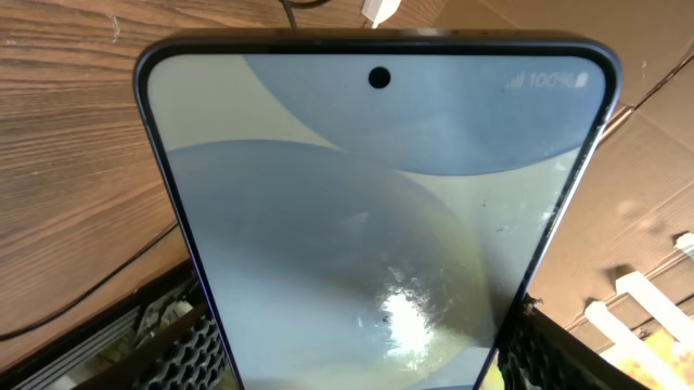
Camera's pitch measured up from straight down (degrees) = 83°
